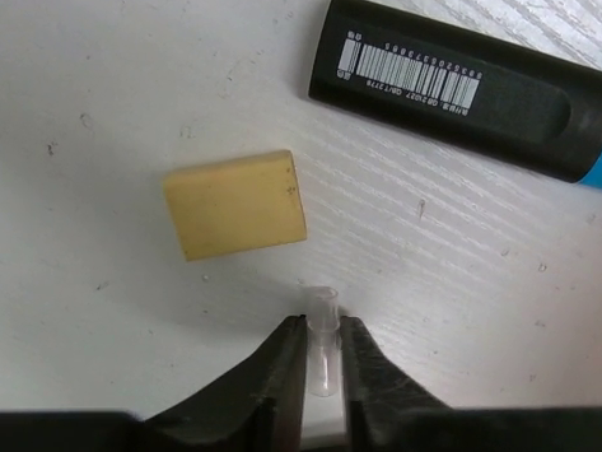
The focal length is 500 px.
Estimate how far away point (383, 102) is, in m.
0.115
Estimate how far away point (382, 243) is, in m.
0.142
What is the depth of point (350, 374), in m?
0.098
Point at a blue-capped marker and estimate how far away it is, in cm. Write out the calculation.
Location: (558, 117)
Opposite edges: (501, 157), (535, 51)
Span in pixels = √((535 − 501)² + (157 − 51)²) = 111 px
True span ≈ 2.5 cm
Depth = focal length × true span / span in pixels = 500 × 2.5 / 111 = 11.3 cm
